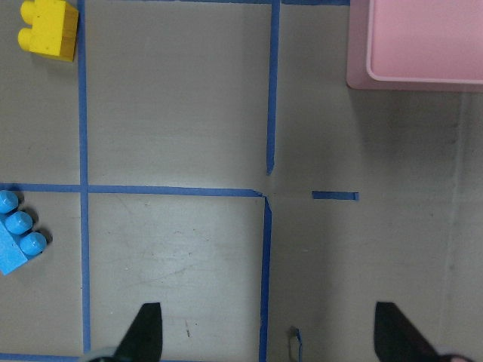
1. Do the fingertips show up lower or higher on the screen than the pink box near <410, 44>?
Lower
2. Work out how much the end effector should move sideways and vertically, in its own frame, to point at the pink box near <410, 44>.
Right by 19.0 cm; up by 19.5 cm
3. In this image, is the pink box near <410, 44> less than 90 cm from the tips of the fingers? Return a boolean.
True
